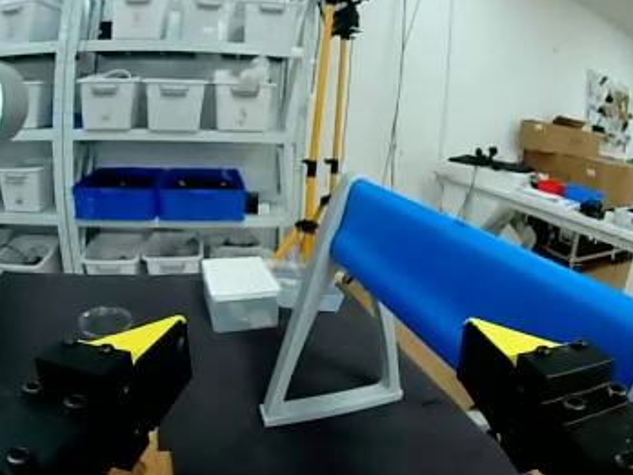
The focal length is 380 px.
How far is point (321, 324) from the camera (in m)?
0.57
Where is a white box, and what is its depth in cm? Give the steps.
Position in the image: (241, 293)
Edges: (205, 296), (280, 290)
Span in the image = √((280 − 205)² + (296 − 290)²) = 75 px
Actual span ≈ 10.9 cm
Depth = focal length × actual span ÷ span in the image = 380 × 10.9 ÷ 75 = 55.2 cm
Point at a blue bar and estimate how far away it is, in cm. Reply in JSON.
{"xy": [502, 284], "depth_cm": 16.1}
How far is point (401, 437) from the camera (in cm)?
34.3
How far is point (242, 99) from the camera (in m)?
1.68
